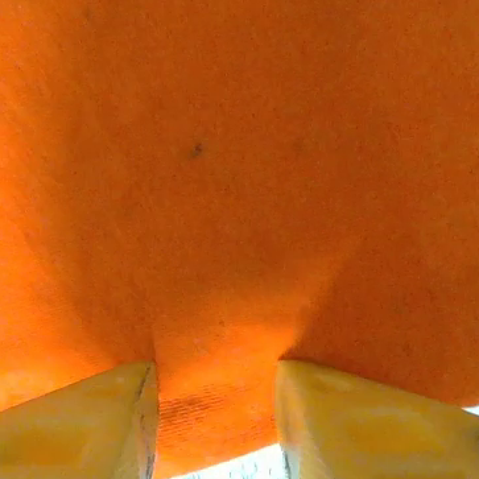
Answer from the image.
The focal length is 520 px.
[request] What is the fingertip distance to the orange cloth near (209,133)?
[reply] About 46 millimeters.
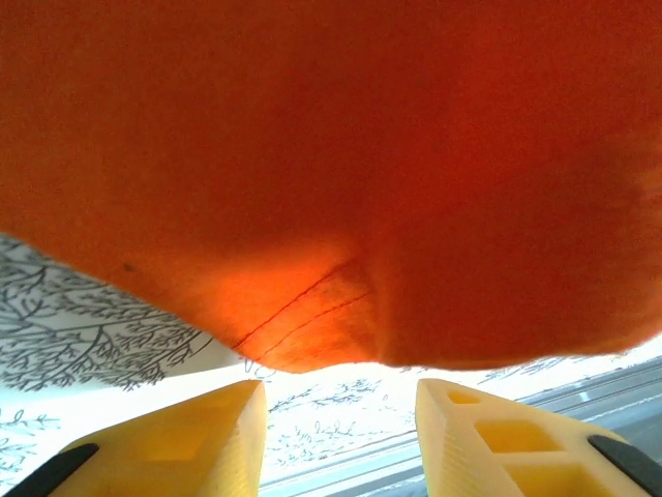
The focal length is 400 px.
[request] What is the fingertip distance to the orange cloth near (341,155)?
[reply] About 57 millimeters.
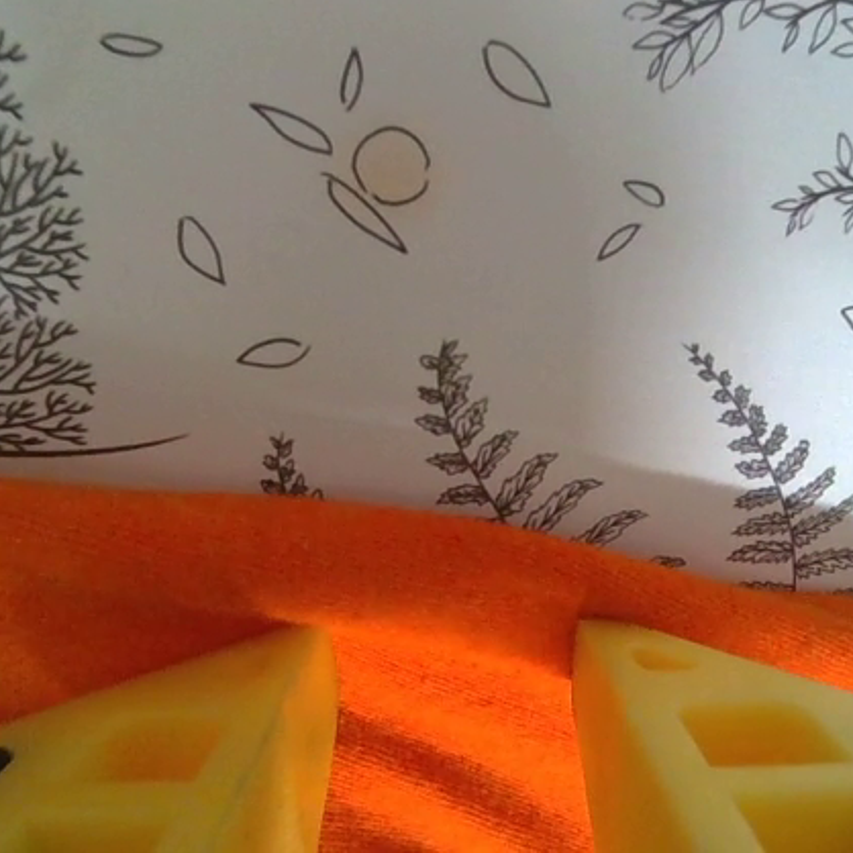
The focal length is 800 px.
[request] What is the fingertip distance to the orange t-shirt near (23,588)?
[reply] About 47 millimeters.
